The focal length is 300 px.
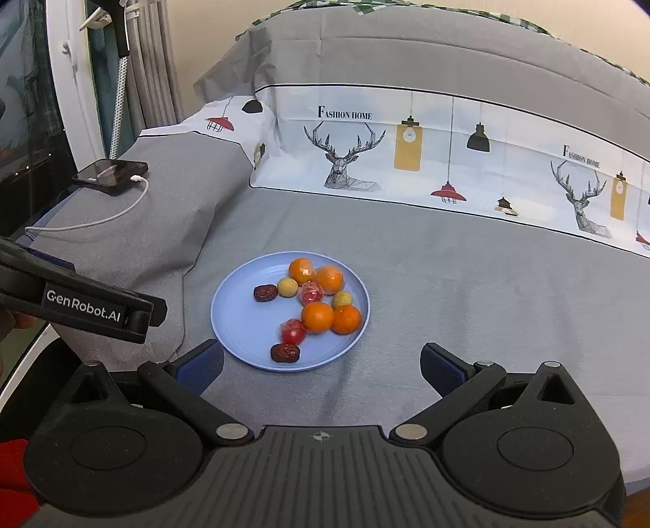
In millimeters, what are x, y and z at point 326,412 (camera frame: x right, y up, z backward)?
(2, -145, -291)

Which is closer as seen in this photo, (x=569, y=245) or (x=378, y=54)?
(x=569, y=245)

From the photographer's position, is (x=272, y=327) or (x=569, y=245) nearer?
(x=272, y=327)

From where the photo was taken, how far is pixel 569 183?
1.800 ft

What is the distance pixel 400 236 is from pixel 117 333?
47.2cm

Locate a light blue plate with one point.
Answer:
(240, 321)

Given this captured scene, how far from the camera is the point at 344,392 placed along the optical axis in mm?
307

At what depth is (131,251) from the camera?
332mm

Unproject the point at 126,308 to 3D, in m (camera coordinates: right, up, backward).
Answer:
(-0.092, -0.017, -0.120)

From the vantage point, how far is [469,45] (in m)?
0.489

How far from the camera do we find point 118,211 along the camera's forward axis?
0.337m

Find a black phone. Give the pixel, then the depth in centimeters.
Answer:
(111,172), 37.2 centimeters

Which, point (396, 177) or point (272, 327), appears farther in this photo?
point (396, 177)

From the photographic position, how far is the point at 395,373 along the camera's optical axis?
32.1 centimetres

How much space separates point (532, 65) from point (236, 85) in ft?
2.609

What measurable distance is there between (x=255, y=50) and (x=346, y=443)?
34.90 inches

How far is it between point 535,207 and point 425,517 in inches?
29.29

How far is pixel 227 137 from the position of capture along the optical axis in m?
0.564

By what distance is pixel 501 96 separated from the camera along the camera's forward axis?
20.76 inches
